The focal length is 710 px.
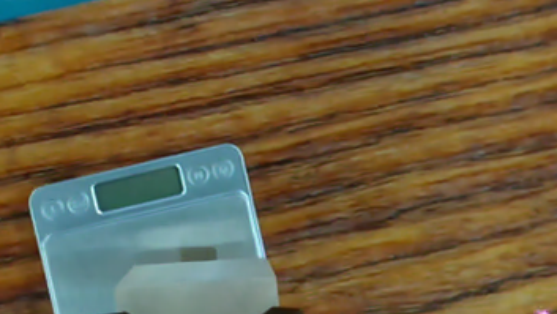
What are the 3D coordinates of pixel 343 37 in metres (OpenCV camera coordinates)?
(0.032, -0.060, 0.362)

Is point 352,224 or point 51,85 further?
point 352,224

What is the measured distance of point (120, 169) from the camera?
33.8cm

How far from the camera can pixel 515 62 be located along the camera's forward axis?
375 millimetres

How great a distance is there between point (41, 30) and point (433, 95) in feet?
0.651

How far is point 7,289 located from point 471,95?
252 millimetres

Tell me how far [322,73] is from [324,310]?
0.391 ft

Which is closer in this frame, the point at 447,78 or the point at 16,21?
the point at 16,21

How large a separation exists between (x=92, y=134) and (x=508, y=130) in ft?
0.688

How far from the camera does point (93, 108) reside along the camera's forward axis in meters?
0.346

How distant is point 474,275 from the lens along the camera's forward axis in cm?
37.5

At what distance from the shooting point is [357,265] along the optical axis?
0.368m

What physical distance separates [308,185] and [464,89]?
93 millimetres

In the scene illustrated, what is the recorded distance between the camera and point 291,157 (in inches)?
14.20

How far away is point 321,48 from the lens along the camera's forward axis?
0.360m

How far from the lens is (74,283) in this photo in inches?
13.24

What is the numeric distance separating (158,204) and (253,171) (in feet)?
0.167

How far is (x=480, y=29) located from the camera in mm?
371

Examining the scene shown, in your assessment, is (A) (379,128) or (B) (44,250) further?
(A) (379,128)

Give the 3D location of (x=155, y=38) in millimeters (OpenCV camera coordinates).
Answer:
(-61, -59, 349)

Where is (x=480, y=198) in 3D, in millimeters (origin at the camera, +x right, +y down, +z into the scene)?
(101, 21, 374)
